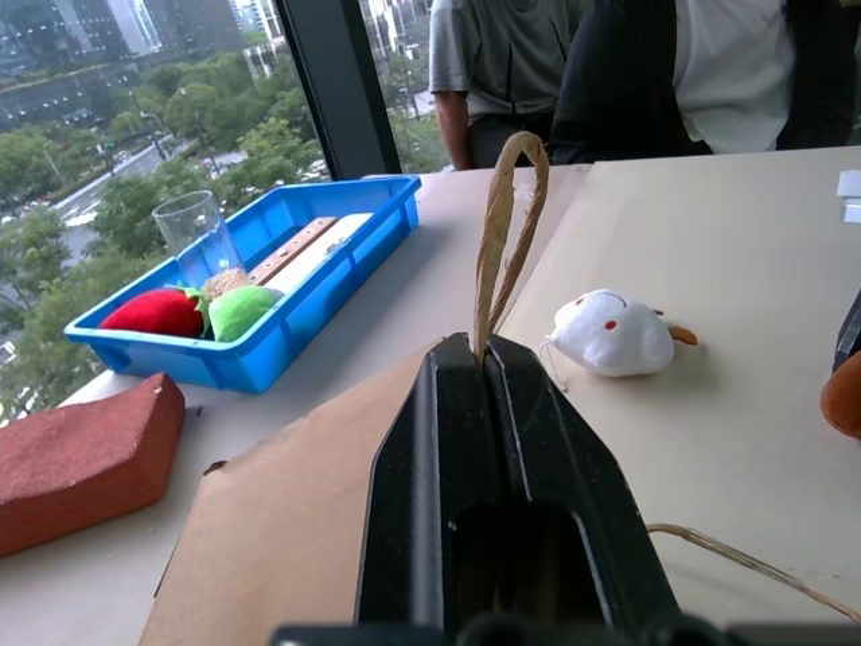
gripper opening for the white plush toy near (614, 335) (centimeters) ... 5.3
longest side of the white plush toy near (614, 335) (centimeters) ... 7.8
